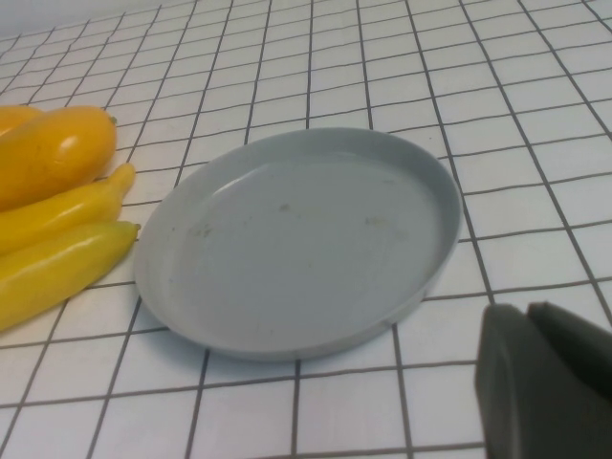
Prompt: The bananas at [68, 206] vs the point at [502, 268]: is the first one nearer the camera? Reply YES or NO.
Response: NO

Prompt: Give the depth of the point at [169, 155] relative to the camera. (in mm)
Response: Approximately 466 mm.

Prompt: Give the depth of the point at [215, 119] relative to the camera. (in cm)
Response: 49.5 cm, roughly.

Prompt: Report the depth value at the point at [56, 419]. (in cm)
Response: About 29.9 cm.

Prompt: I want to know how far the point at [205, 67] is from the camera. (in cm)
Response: Close to 57.6 cm.

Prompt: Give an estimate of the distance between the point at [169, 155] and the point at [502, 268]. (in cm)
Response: Straight line: 27.7 cm.

